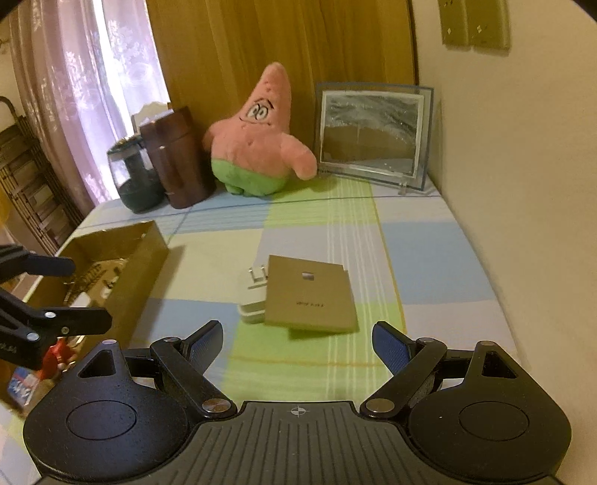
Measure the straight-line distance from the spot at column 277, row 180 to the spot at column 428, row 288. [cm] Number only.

30.6

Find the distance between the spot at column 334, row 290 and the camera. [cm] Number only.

29.2

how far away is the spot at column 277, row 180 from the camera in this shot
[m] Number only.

0.468

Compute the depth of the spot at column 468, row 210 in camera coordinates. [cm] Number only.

33.1

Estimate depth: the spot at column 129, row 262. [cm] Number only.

31.5

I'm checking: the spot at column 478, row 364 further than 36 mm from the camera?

Yes.

